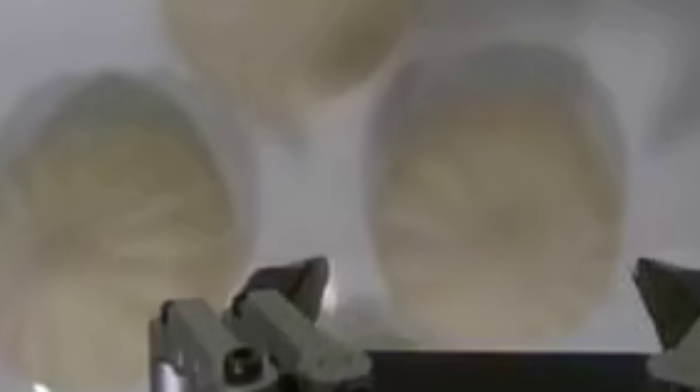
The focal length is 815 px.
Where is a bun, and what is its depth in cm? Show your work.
Position in the image: (492, 184)
Edges: (373, 219), (621, 219)
Size in the image = 621 − 373 = 248 px
Real size ≈ 8.2 cm
Depth = focal length × real size ÷ size in the image = 815 × 8.2 ÷ 248 = 26.9 cm
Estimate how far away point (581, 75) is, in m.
0.27
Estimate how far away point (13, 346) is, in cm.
25.6
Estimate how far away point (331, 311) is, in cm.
26.4
